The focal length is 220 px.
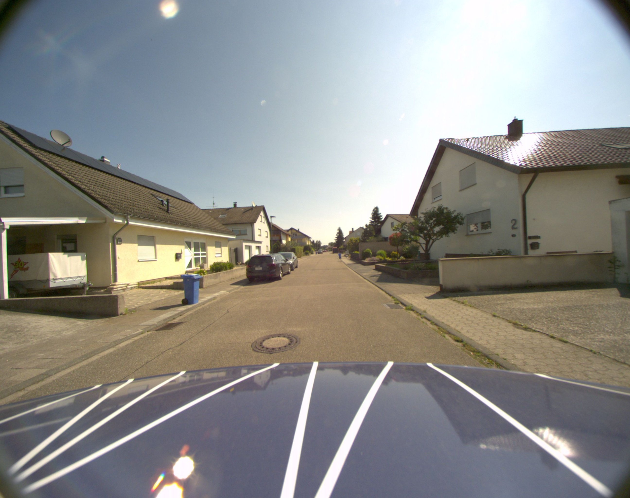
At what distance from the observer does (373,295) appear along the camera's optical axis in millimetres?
7849

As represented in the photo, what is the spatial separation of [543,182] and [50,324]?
17674mm

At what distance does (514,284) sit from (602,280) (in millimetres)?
2564

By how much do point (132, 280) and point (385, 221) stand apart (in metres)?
39.5

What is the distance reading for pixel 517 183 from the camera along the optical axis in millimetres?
9725

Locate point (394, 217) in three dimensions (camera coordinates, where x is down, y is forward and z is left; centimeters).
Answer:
(-608, 3904, -1386)

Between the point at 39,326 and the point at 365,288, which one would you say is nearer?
the point at 39,326

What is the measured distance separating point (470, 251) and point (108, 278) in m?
18.2

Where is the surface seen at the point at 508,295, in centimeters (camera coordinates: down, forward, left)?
(133, 665, -578)

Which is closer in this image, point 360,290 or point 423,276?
point 360,290

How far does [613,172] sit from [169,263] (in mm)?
21250

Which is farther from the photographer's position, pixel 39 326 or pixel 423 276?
pixel 423 276

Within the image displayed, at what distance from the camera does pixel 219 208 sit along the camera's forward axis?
41.5 metres

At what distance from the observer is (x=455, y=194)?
1418 cm

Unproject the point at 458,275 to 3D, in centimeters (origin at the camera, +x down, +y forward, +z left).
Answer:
(73, 683, -438)

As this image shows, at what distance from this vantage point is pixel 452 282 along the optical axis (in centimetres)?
683

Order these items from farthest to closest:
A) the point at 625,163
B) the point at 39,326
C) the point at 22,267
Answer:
1. the point at 625,163
2. the point at 22,267
3. the point at 39,326

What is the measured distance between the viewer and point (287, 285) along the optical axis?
426 inches

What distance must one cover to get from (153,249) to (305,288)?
8.56 metres

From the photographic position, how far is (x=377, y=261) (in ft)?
63.2

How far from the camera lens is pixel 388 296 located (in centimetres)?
749

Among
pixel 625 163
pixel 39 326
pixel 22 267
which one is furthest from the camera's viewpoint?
pixel 625 163

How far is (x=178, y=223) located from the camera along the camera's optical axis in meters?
13.0
